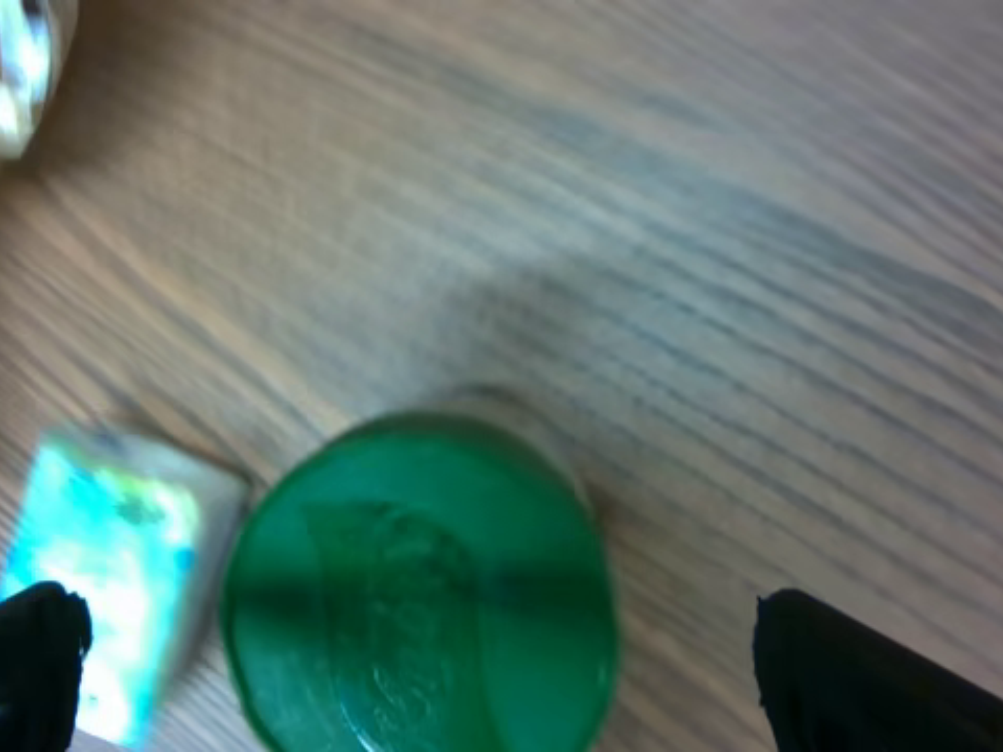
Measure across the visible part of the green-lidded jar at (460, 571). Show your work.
True size: about 6.2 cm
Opposite edges: (228, 571), (607, 571)
Apparent size = 607 - 228 = 379 px
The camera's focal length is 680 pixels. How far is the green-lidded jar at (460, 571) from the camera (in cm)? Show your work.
Distance from the camera = focal length * true size / apparent size = 680 * 6.2 / 379 = 11.1 cm
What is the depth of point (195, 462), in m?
0.192
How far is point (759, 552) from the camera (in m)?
0.180
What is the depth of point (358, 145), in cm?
19.1
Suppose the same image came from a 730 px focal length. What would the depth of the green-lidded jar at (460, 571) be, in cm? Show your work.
Distance from the camera = focal length * true size / apparent size = 730 * 6.2 / 379 = 11.9 cm
